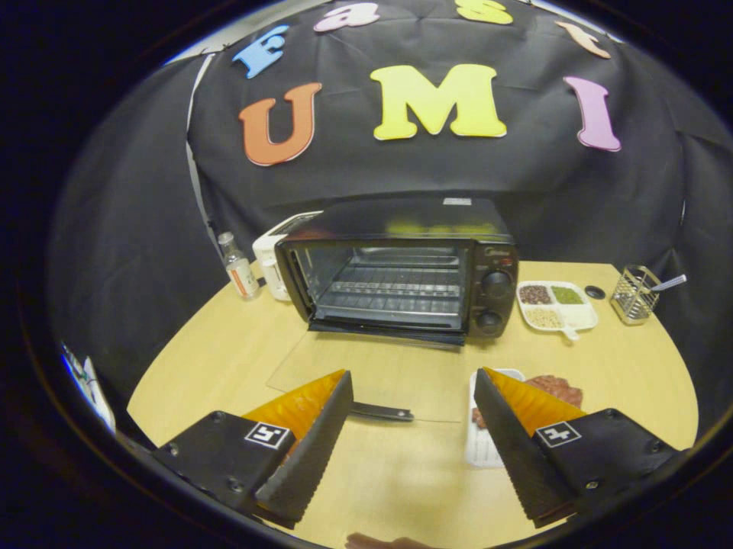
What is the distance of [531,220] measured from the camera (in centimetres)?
55.0

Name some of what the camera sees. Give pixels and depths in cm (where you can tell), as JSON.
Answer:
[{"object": "pale wood counter", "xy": [226, 351], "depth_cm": 43.4}, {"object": "wire utensil holder", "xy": [634, 293]}, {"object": "white appliance", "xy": [272, 255]}, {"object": "white tray", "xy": [482, 450], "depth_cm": 18.0}]

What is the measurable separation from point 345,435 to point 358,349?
16.8 cm

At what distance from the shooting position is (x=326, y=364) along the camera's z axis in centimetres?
37.0

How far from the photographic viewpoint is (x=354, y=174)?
2.089 feet

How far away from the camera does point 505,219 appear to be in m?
0.574

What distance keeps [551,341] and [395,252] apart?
1.233ft

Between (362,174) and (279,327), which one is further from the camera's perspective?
(362,174)

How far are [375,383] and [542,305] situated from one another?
33.0 cm

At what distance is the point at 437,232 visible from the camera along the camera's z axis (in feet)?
0.928

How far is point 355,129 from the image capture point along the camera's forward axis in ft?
1.860

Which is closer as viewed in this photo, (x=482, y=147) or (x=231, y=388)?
(x=231, y=388)

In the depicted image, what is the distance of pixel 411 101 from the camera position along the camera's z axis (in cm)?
48.5

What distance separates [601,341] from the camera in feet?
0.829

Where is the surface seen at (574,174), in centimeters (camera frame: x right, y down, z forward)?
(53.9, -32.4, 42.7)

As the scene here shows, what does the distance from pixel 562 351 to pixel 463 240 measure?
0.267 meters

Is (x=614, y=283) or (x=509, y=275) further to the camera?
(x=614, y=283)

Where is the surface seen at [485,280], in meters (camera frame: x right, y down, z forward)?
(0.139, 0.009, 0.265)
